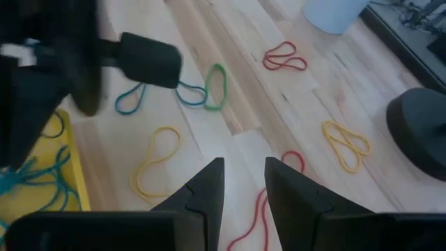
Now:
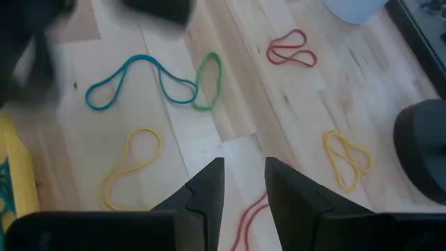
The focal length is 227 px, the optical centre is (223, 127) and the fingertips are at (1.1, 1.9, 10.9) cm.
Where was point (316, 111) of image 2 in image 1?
[313, 105]
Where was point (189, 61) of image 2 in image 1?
[197, 71]
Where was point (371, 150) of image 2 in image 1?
[368, 136]
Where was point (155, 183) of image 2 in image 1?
[179, 170]
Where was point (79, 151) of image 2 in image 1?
[113, 147]
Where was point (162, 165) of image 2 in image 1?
[183, 156]
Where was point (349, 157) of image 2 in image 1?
[349, 142]
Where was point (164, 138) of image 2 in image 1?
[182, 133]
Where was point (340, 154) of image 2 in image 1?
[340, 140]
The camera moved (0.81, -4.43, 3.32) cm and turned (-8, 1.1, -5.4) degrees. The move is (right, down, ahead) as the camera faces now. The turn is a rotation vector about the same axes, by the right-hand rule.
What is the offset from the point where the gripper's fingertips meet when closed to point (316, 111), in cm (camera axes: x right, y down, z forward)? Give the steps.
Match in image 1: (313, 105)
Lens distortion: small
Corrected for the turn = (313, 105) rotated by (8, -1.1, 5.4) degrees = (313, 81)
Disparity in y = 81 - 111 = -30 px
Pixels from centre = 81 - 127 = -46 px
Depth = (focal length * move down - pixels from centre * move ahead) / disparity = (227 * (-4.43) - (-46) * 3.32) / (-30) = (-1005.61 - (-152.72)) / (-30) = -852.89 / (-30) = 28.4 cm
Right of the camera = (x - centre x) * depth / focal length = (316 - 223) * 28.4 / 227 = 11.6 cm
Down from the camera = (y - centre y) * depth / focal length = (111 - 127) * 28.4 / 227 = -2.0 cm
Offset = (right, down, depth) - fingertips = (11.6, -2.0, 28.4) - (1.1, 1.9, 10.9) = (10.5, -3.9, 17.5) cm
Between the fingers? no
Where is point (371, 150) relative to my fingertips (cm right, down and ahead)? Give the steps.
Match in image 1: (368, 136)
Lens distortion: small
Corrected for the turn = (368, 136) rotated by (8, -1.1, 5.4) degrees = (362, 118)
Disparity in y = 118 - 150 = -32 px
Pixels from centre = 118 - 127 = -9 px
Depth = (focal length * move down - pixels from centre * move ahead) / disparity = (227 * (-4.43) - (-9) * 3.32) / (-32) = (-1005.61 - (-29.88)) / (-32) = -975.73 / (-32) = 30.5 cm
Right of the camera ~ 20.0 cm
Down from the camera ~ 3.2 cm
Offset = (right, down, depth) - fingertips = (20.0, 3.2, 30.5) - (1.1, 1.9, 10.9) = (18.9, 1.3, 19.6) cm
Between the fingers? no
